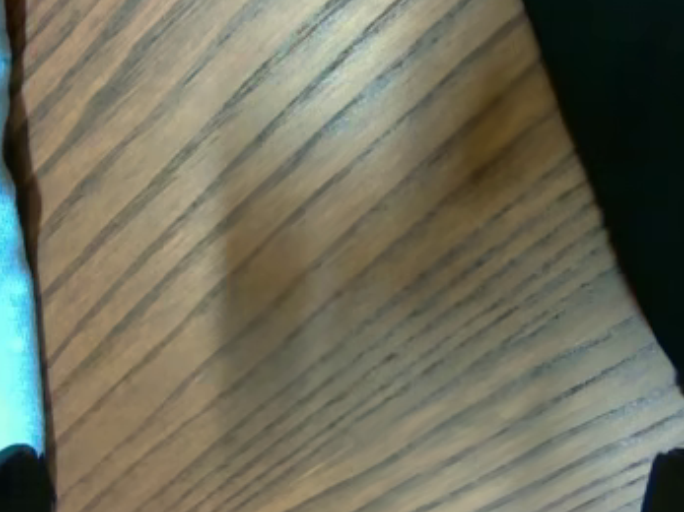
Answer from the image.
Operator: Work out whether the spot at pixel (416, 56) or the spot at pixel (156, 253) is the more distant one.
Robot: the spot at pixel (156, 253)
Operator: Tell me: the spot at pixel (367, 50) or the spot at pixel (101, 270), which is nearer the camera?
Robot: the spot at pixel (367, 50)
Operator: Can you measure the spot at pixel (416, 56) to the spot at pixel (26, 300) (mm)?
Robot: about 118 mm
Operator: Please tell me the depth of the spot at pixel (26, 434) as seen from the camera. [mm]
Robot: about 180 mm
Operator: Does the gap between the lens and the spot at pixel (294, 0) exceed 200 mm? (yes/no)
Robot: no
